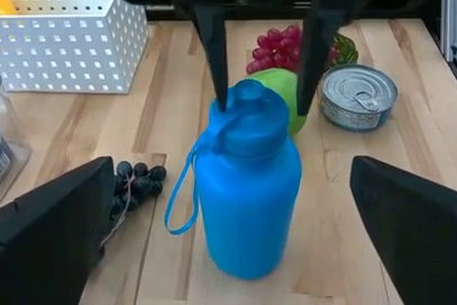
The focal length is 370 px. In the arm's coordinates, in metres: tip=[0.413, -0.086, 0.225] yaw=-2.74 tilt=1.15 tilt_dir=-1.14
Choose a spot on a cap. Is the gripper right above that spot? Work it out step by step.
Cap: pixel (246, 105)
Going straight down, the gripper lands: below the image
Gap right in the image: about 0.012 m
Gap up in the image: about 0.081 m
Image right, in the arm's axes = (cos(yaw), sin(yaw)) = (cos(-2.74), sin(-2.74)) = (-0.920, -0.391)
Image up, in the arm's axes = (-sin(yaw), cos(yaw)) = (0.391, -0.920)
Move = gap right * image right + gap up * image up = 0.012 * (-0.920, -0.391) + 0.081 * (0.391, -0.920) = (0.021, -0.079) m
Target = tip + move = (0.413, -0.086) + (0.021, -0.079) = (0.434, -0.165) m
Length of the move = sqrt(0.021^2 + (-0.079)^2) = 0.082 m
Lined up (within 0.02 m)? 0.082 >= 0.02, so no
